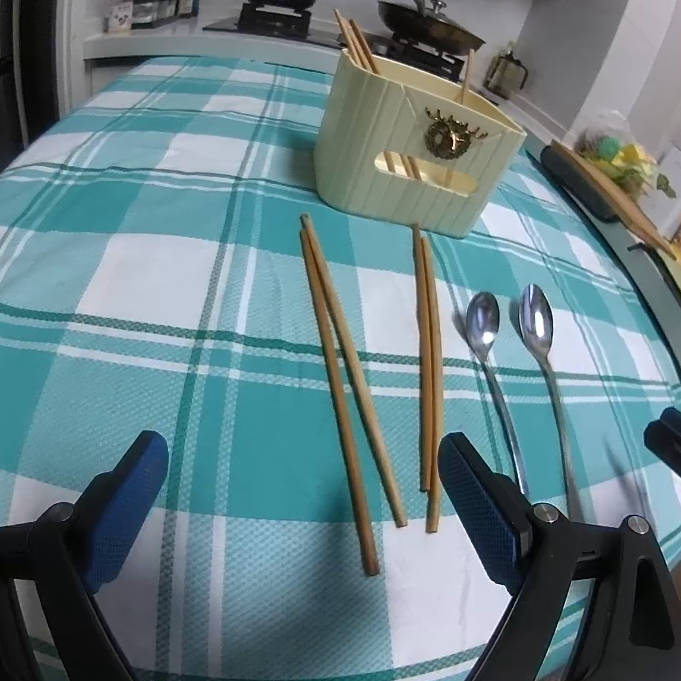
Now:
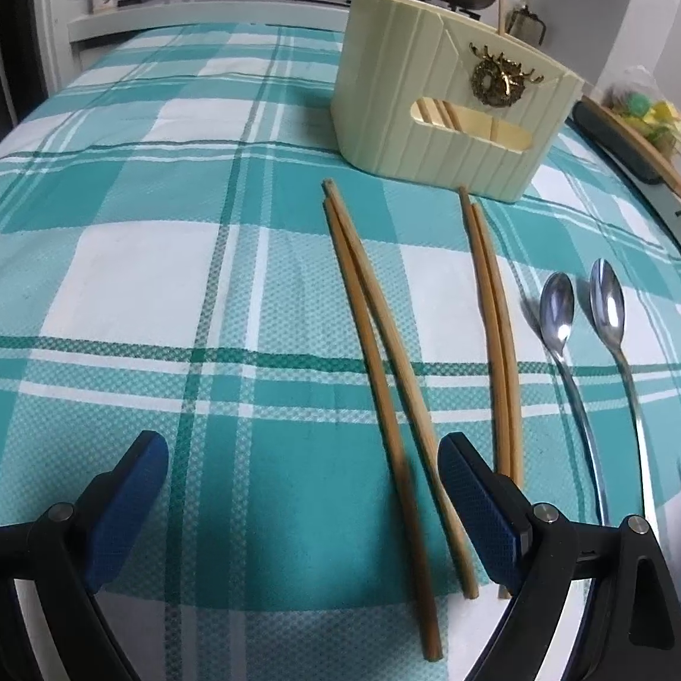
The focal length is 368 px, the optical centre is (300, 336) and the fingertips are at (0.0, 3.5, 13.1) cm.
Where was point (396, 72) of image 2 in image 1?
[365, 130]
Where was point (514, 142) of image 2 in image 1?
[462, 187]
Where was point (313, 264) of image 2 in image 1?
[288, 278]
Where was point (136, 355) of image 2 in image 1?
[154, 332]
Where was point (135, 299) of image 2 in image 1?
[154, 293]
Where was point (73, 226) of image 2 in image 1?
[101, 233]
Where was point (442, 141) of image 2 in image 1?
[398, 186]
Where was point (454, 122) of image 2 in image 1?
[414, 169]
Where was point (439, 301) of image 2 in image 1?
[384, 311]
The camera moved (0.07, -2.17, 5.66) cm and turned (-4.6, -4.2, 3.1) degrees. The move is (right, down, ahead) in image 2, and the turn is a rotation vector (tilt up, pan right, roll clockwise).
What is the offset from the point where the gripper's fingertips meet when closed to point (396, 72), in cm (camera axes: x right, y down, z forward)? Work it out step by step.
Match in image 1: (365, 130)
Lens distortion: too large to triangulate
Depth by eye ≈ 16.9 cm
Right of the camera ≈ 5.6 cm
Down from the camera ≈ -15.4 cm
Offset = (right, down, depth) − fingertips = (5.6, -15.4, 16.9) − (0.0, 3.5, 13.1) = (5.6, -18.9, 3.8) cm
Between the fingers? no
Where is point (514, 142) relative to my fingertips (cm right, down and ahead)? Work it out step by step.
Match in image 1: (462, 187)
Lens distortion: too large to triangulate
Depth by eye ≈ 20.0 cm
Right of the camera ≈ 15.1 cm
Down from the camera ≈ -13.6 cm
Offset = (right, down, depth) − fingertips = (15.1, -13.6, 20.0) − (0.0, 3.5, 13.1) = (15.1, -17.1, 6.9) cm
Between the fingers? no
